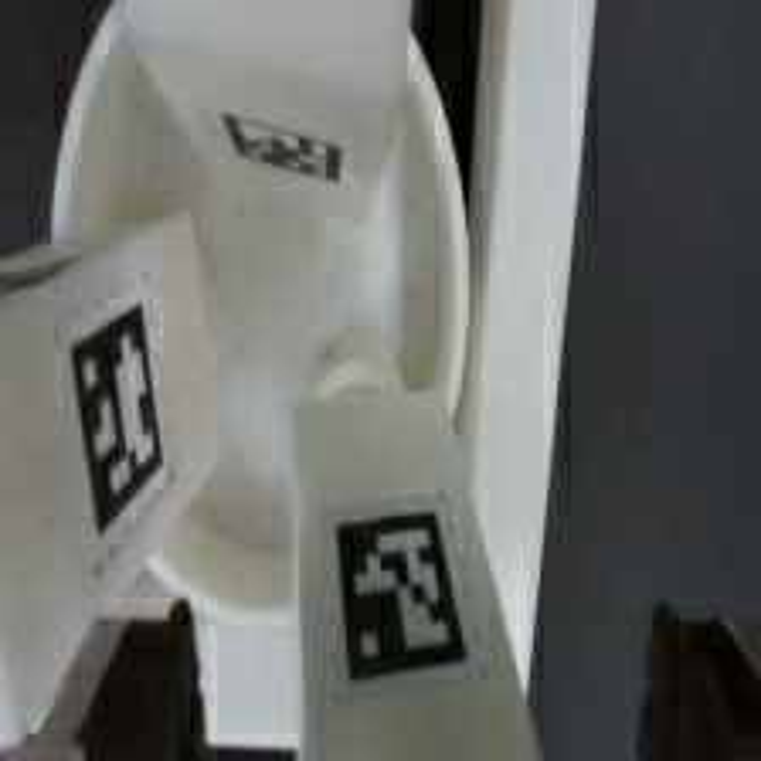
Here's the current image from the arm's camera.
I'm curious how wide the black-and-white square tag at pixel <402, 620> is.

Around 24 millimeters.

